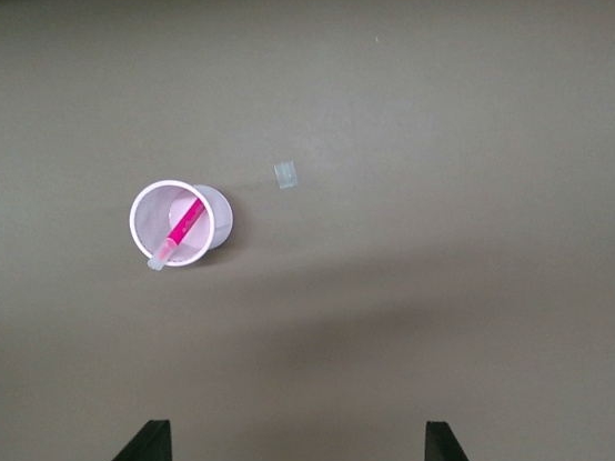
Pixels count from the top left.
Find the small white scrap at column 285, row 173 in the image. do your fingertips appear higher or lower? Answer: lower
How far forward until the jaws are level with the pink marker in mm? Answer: 298 millimeters
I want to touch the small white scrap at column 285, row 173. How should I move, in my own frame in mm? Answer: left by 41 millimeters, up by 145 millimeters and forward by 374 millimeters
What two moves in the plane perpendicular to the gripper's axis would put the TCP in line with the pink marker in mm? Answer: left by 152 millimeters and up by 68 millimeters
